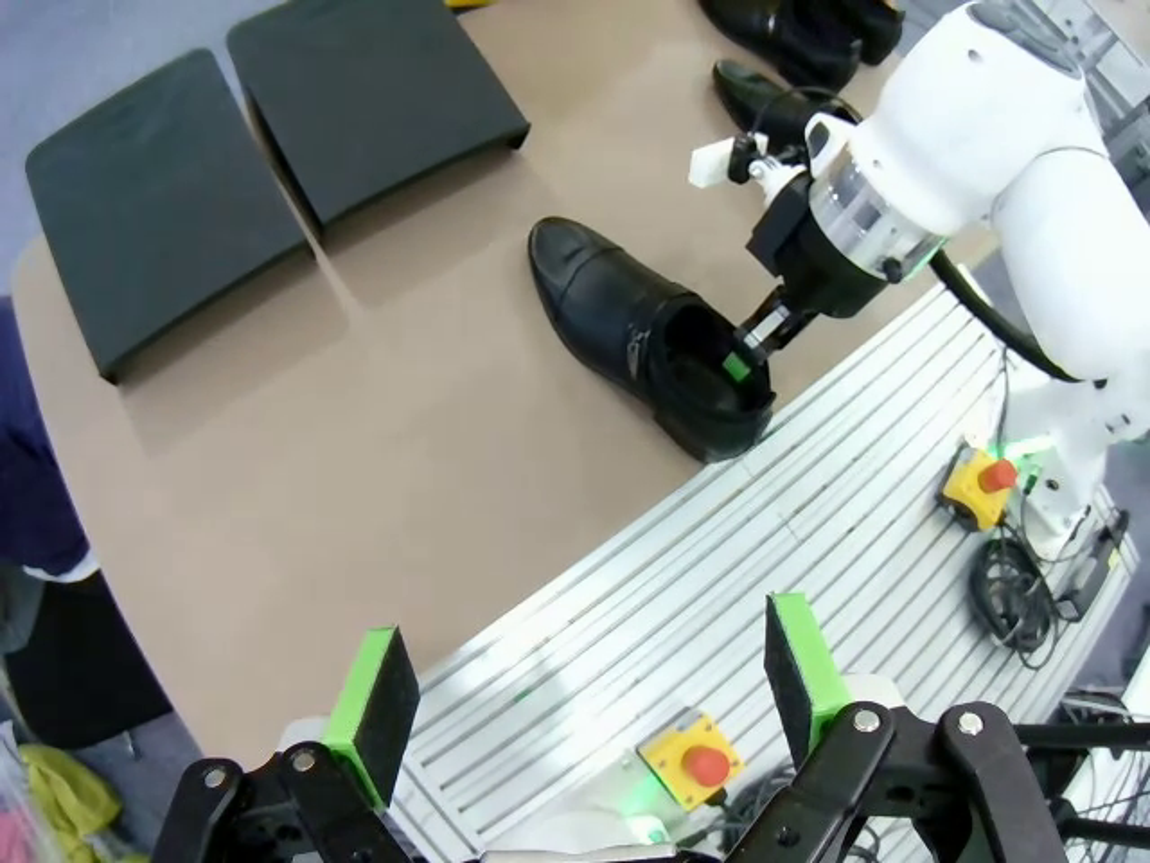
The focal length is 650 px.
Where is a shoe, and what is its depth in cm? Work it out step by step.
Location: (633, 324)
Edges: (609, 378), (683, 290)
Size in pixels = sqrt((683 - 609)^2 + (378 - 290)^2) = 115 px
Actual size ≈ 9.6 cm
Depth = focal length * actual size / size in pixels = 650 * 9.6 / 115 = 54.3 cm
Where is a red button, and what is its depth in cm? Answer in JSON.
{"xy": [705, 763], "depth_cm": 54.2}
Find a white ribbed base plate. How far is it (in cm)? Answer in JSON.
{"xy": [644, 633], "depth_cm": 65.5}
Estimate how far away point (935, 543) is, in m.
0.74
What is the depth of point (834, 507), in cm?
72.8
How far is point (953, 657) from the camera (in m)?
0.70
